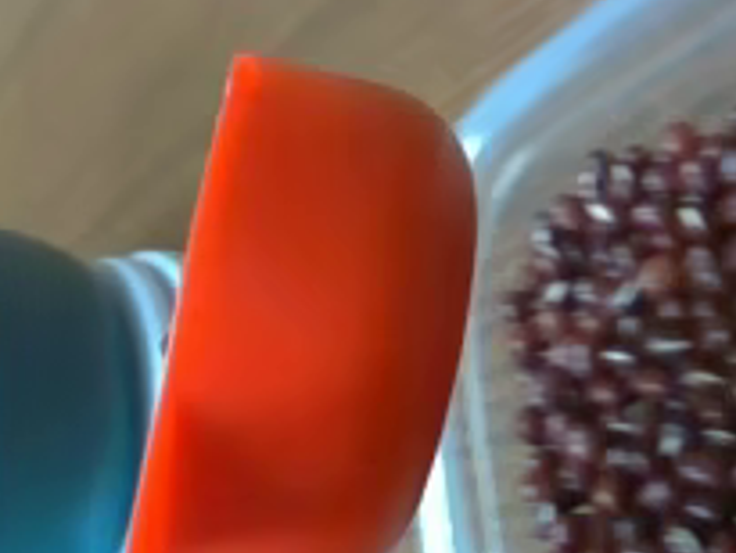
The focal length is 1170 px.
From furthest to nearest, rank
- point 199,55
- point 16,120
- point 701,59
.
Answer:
point 16,120 → point 199,55 → point 701,59

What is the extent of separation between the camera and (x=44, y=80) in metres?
0.686

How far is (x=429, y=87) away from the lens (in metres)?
0.363

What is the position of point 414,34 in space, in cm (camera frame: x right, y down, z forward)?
(1.2, -7.2, 37.1)

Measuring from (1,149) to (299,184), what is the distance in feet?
2.212

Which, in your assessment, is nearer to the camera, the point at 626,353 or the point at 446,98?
the point at 626,353

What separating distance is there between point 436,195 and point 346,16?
29.0 centimetres

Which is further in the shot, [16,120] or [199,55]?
[16,120]

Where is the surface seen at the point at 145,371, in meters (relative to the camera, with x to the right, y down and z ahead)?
(-0.079, 0.033, 0.407)

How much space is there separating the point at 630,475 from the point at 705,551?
1.8 centimetres

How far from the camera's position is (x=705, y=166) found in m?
0.213

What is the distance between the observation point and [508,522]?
0.215m

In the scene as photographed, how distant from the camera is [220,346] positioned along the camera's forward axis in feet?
0.381

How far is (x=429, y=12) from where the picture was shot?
1.205ft

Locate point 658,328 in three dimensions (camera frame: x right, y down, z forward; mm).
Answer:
(48, 10, 212)

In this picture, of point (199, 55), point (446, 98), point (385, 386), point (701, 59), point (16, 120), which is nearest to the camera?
point (385, 386)

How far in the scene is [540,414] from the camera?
0.221 m

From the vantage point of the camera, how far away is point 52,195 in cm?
65.2

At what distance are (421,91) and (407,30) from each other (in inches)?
0.91

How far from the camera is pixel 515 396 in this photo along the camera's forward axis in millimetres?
223

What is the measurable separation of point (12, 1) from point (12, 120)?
0.083 metres

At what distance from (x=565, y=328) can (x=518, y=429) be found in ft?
0.066

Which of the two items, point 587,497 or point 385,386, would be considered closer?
point 385,386
